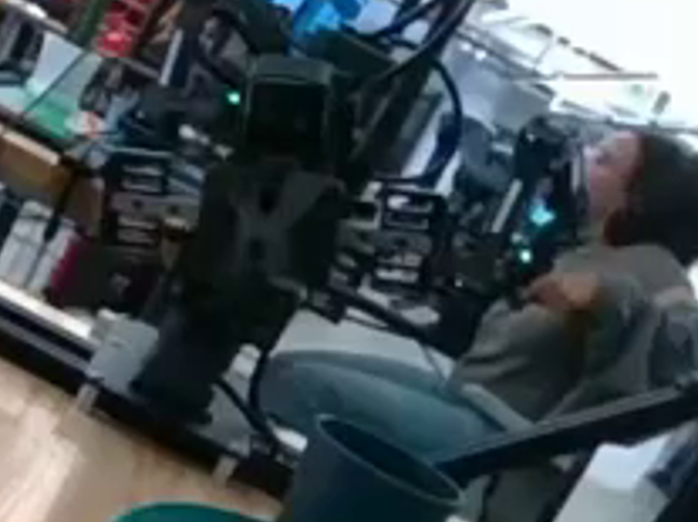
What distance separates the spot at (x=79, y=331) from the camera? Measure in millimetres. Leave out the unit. 819
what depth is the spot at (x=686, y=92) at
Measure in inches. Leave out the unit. 193
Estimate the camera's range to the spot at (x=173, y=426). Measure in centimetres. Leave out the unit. 73
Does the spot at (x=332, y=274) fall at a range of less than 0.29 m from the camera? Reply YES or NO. NO
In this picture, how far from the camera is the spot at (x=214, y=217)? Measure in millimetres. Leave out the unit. 716
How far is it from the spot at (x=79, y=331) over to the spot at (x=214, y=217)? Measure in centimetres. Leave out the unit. 18
